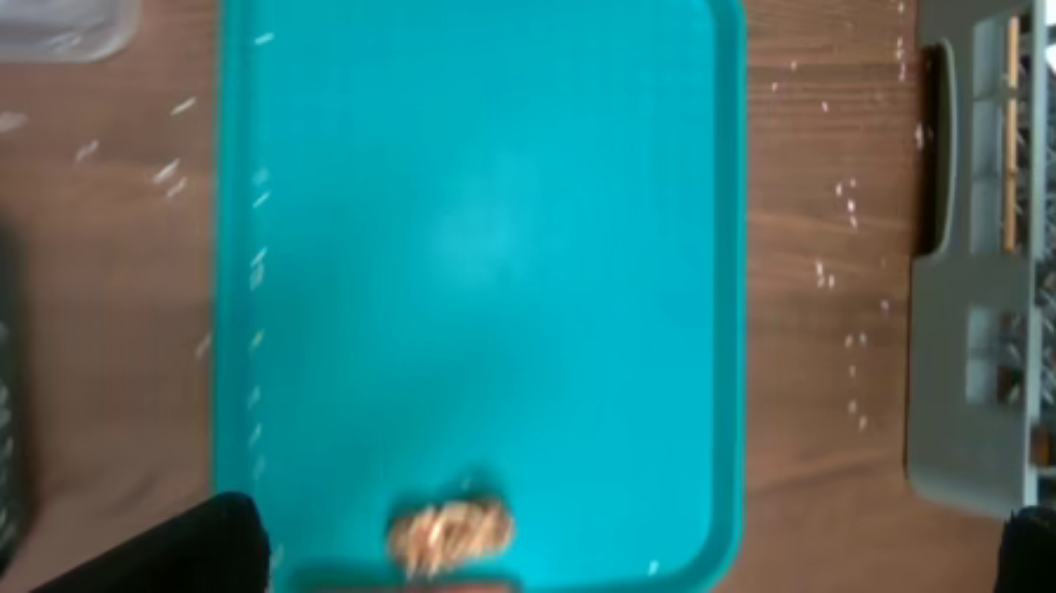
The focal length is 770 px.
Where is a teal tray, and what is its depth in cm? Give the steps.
Pixel: (483, 128)
Opposite edges: (218, 276), (742, 276)
Apparent size = 742 − 218 = 524 px
True size ≈ 30.5 cm
Distance from the camera = focal length × true size / apparent size = 770 × 30.5 / 524 = 44.8 cm
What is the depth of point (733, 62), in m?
0.496
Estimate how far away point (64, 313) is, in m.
0.390
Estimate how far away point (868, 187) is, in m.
0.544
